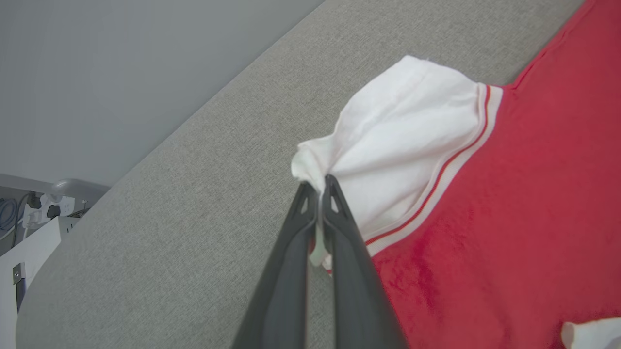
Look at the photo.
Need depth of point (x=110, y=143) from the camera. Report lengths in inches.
17.1 inches
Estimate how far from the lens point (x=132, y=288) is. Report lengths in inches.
7.9 inches
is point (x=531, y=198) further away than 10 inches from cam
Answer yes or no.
No
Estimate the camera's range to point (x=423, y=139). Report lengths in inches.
5.2 inches
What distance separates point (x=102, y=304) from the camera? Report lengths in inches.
8.0 inches
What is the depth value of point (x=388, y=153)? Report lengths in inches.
4.9 inches
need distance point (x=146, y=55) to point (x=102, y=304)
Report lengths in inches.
13.5 inches
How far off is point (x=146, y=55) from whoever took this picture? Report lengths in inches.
14.1 inches
